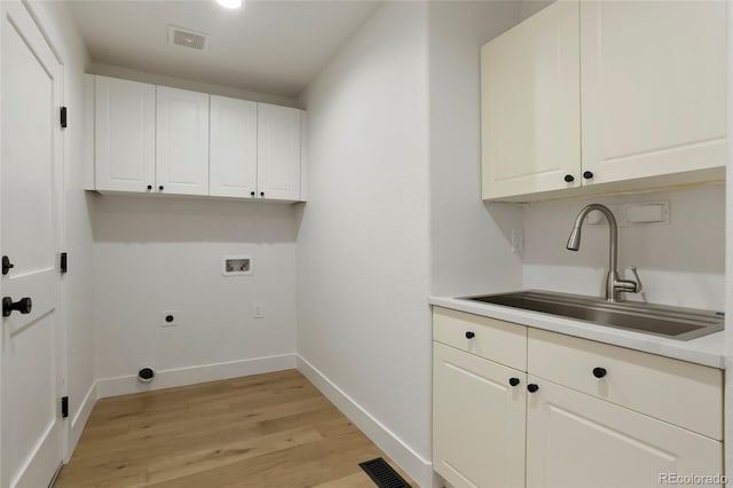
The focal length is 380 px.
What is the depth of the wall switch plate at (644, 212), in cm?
155.0
